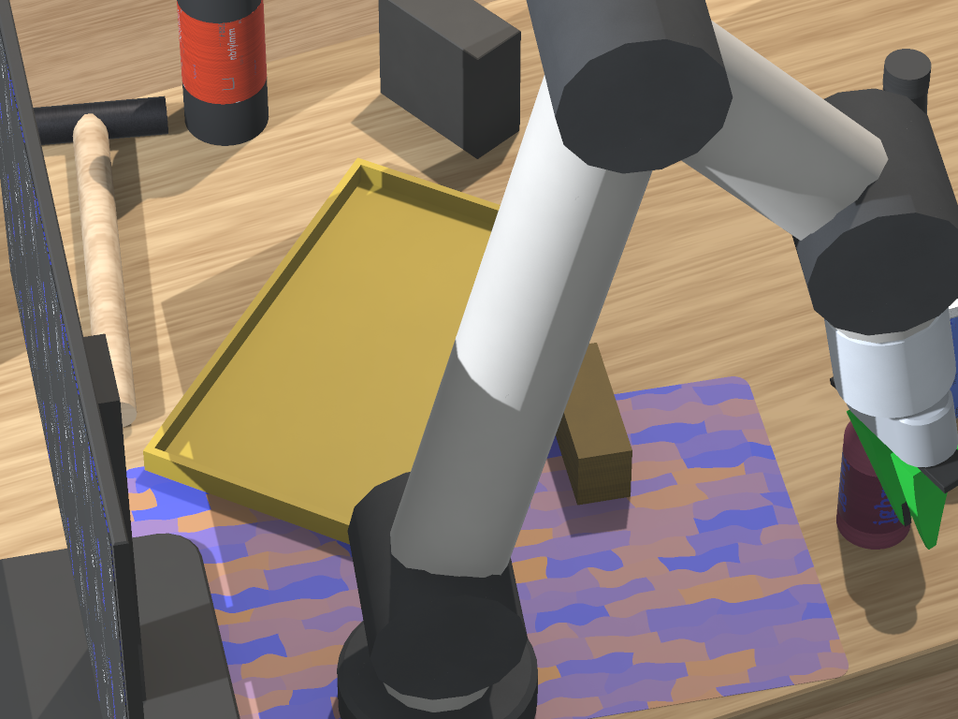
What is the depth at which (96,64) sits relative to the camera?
4.154 m

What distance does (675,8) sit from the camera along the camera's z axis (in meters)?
2.199

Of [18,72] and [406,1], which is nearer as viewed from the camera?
[18,72]

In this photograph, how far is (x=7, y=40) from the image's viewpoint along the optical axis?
2382 mm

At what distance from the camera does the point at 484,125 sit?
9.651ft

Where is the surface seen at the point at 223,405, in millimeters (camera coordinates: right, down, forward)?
(-170, 31, 2787)

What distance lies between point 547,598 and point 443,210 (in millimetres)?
361

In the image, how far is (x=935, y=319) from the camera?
239.8 cm

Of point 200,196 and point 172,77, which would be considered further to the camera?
point 172,77

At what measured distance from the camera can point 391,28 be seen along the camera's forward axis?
2951mm

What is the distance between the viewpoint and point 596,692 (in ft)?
8.595

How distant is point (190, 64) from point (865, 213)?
29.96 inches

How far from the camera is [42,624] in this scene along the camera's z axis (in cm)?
264.5

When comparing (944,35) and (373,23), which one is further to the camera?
(373,23)

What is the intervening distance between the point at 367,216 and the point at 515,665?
1.628ft

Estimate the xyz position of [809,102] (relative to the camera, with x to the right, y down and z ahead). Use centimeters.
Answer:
(18.1, -14.0, 228.8)

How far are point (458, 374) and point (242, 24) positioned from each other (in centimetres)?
57.8
